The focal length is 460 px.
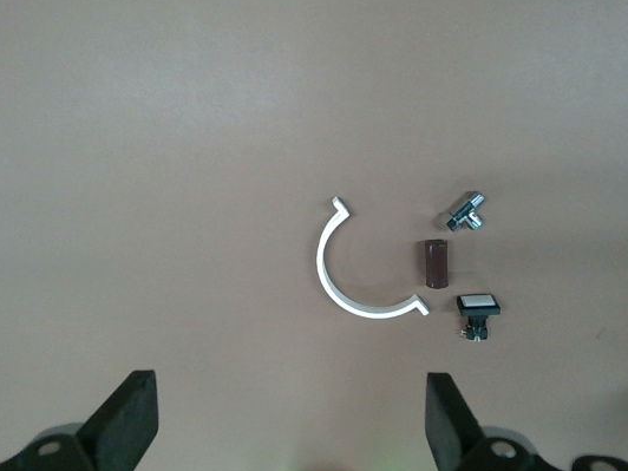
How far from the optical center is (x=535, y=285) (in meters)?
0.618

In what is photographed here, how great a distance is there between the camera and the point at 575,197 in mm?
586

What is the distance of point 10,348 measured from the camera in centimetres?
71.1

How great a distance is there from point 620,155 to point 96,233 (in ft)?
2.333

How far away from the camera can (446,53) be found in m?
0.557

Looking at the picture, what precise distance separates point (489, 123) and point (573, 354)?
1.141 ft

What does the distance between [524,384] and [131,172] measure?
2.067ft

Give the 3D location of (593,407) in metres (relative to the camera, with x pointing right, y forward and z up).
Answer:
(0.403, 0.655, -0.249)

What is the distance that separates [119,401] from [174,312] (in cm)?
56.8

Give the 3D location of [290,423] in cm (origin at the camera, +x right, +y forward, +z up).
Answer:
(-3.5, 70.1, -28.6)

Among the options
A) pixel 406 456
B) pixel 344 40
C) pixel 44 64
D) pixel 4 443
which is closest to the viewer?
pixel 344 40

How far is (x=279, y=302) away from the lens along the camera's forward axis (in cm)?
65.5

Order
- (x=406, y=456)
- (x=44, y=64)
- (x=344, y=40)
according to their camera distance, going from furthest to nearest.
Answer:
(x=406, y=456) > (x=44, y=64) > (x=344, y=40)

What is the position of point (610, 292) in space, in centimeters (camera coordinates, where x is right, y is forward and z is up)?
(40.3, 61.3, -7.7)

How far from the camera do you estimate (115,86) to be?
1.971 feet

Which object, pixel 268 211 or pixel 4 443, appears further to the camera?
pixel 4 443

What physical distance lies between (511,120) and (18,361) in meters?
0.801

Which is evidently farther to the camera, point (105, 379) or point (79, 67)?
point (105, 379)

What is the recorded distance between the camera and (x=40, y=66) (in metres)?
0.603

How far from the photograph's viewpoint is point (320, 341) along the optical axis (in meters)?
0.664

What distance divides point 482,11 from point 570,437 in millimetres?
609

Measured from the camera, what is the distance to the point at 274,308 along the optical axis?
0.658m

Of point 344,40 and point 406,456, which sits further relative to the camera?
point 406,456
